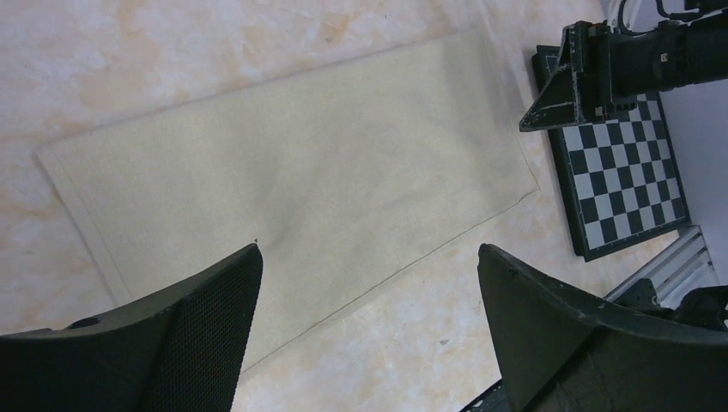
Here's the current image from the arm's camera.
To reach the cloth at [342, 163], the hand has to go left.
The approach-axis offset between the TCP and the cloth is 20.5 centimetres.
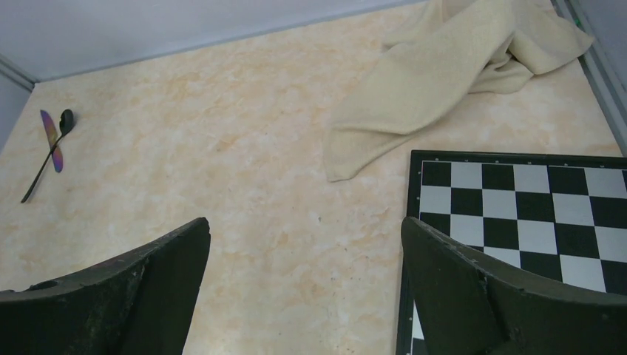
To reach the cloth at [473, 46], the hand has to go right.
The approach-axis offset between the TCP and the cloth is 27.9 centimetres.
